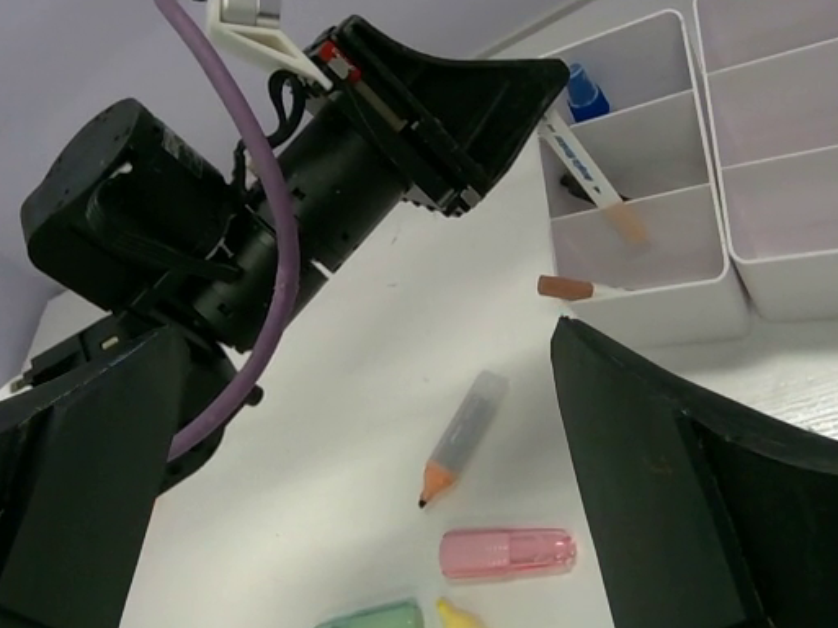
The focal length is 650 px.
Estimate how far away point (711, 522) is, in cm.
7.7
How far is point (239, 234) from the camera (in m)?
0.265
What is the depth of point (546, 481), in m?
0.400
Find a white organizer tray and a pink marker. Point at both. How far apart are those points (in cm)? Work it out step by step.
White organizer tray: pixel (650, 148), depth ≈ 38.8 cm
Pink marker: pixel (472, 553), depth ≈ 39.3 cm
Offset in the image plane ≈ 26.9 cm
Depth offset = 39.3 − 38.8 = 0.5 cm
Straight-line distance = √(offset in the image plane² + depth offset²) = √(26.9² + 0.5²) = 26.9 cm
